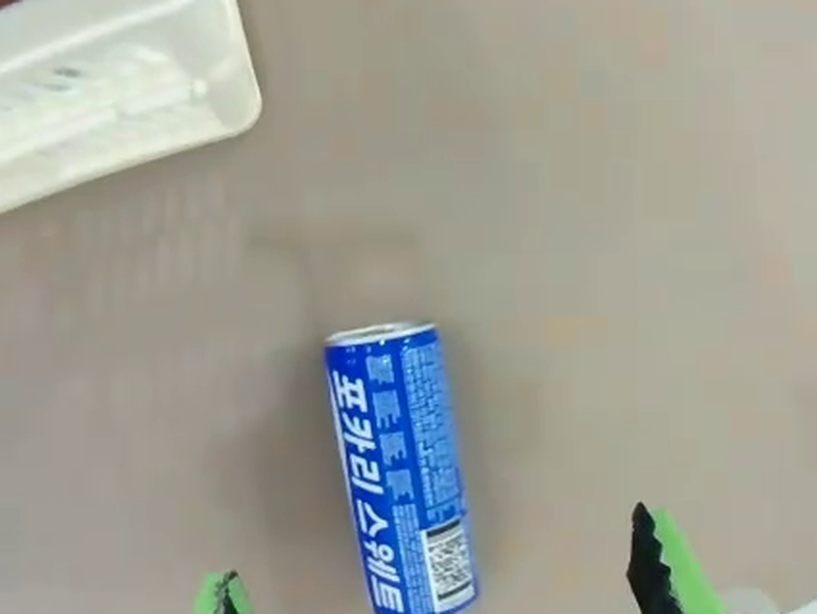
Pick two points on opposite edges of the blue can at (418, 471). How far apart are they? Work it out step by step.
Physical size ≈ 5.0 cm
Edges: (346, 484), (460, 465)
Size in the image = √((460 - 346)² + (484 - 465)²) = 116 px
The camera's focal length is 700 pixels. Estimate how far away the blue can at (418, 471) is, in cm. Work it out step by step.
Distance = focal length · physical size / size in the image = 700 · 5.0 / 116 = 30.2 cm
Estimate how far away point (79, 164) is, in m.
0.264
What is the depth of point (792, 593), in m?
0.371
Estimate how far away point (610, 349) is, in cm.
34.4
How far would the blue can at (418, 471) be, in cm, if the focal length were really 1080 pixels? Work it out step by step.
Distance = focal length · physical size / size in the image = 1080 · 5.0 / 116 = 46.6 cm
